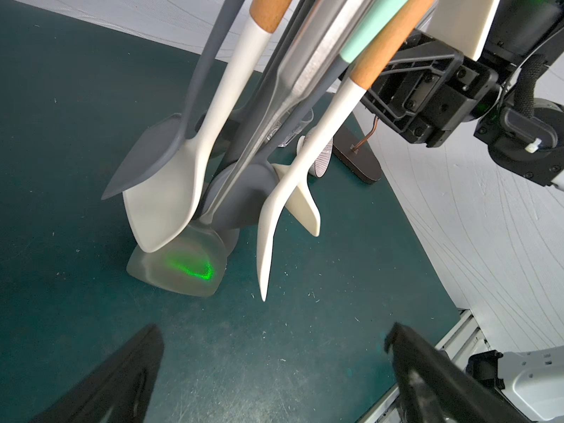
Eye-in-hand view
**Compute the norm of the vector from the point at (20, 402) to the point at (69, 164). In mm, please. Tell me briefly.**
~238 millimetres

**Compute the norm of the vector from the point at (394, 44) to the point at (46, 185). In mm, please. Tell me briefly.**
~380 millimetres

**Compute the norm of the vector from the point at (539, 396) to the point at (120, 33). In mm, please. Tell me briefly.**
~853 millimetres

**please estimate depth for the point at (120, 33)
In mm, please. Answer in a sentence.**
Its depth is about 429 millimetres.

